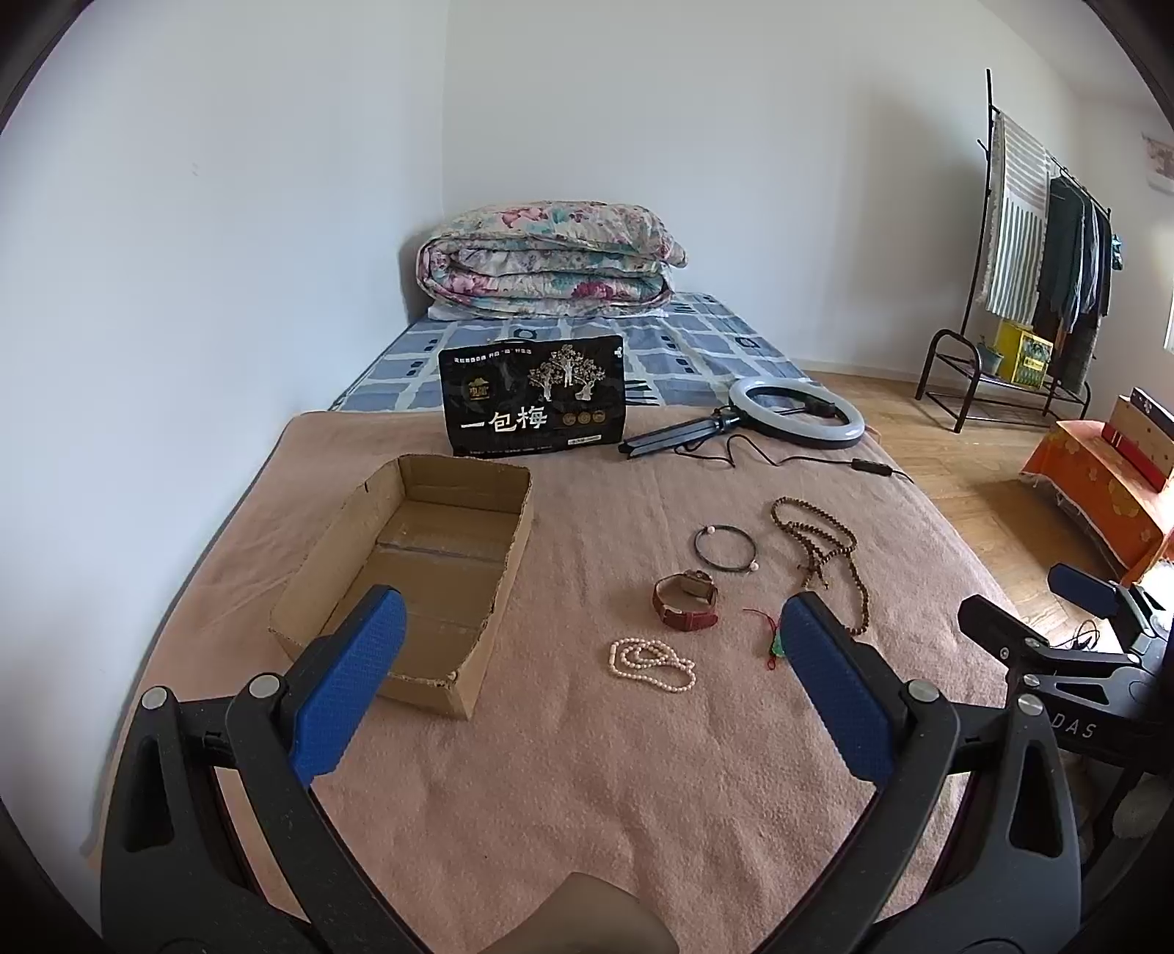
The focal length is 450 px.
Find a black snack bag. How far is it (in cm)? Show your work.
Pixel: (511, 395)
Edge pixels: (443, 404), (624, 386)
Span in the image = sqrt((624 - 443)^2 + (404 - 386)^2) = 182 px
Real span: about 23.4 cm
Depth = focal length * real span / span in the image = 450 * 23.4 / 182 = 57.9 cm
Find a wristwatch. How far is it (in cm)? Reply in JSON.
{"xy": [690, 588], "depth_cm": 40.3}
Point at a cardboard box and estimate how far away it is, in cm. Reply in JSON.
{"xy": [434, 528], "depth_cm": 45.9}
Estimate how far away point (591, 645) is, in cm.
35.4
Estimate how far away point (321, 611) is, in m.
0.336
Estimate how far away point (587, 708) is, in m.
0.304
